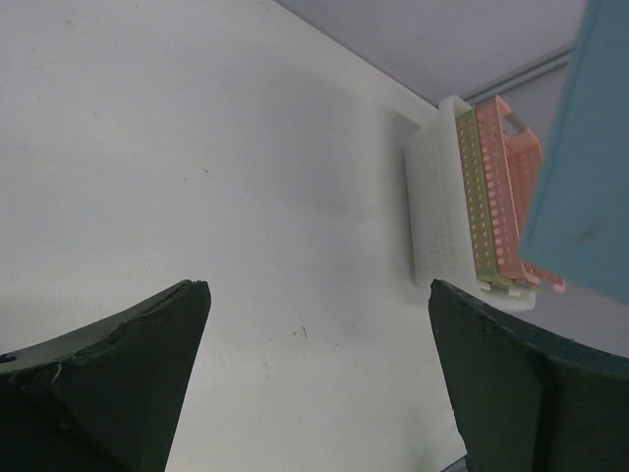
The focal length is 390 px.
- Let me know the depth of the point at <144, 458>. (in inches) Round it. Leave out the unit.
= 4
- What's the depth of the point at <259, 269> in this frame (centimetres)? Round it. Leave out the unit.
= 43
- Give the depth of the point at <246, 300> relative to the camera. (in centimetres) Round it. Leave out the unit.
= 41
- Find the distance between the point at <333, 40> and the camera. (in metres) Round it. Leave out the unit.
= 0.64
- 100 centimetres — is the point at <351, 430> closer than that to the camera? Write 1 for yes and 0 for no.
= 1
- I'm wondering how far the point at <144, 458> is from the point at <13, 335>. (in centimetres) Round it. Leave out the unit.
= 24
